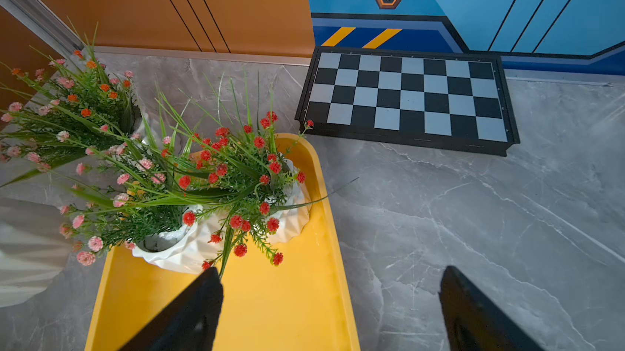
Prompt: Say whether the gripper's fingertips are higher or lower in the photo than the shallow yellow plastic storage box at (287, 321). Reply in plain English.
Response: In the photo, the gripper's fingertips appear higher than the shallow yellow plastic storage box at (287, 321).

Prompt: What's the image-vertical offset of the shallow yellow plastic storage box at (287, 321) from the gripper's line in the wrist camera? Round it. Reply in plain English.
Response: A correction of 21cm down.

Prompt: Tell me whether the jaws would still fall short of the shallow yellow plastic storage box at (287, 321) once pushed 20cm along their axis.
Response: no

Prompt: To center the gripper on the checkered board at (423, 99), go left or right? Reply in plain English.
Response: Right.

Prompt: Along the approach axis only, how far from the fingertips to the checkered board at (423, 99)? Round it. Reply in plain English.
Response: Roughly 31cm ahead of the tips.

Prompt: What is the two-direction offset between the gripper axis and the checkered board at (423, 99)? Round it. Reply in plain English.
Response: To line the gripper up with the checkered board at (423, 99) in its own frame, it should move 14cm right and 3cm down.

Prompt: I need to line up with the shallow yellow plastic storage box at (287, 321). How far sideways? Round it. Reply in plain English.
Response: 5cm left to line up with the shallow yellow plastic storage box at (287, 321).

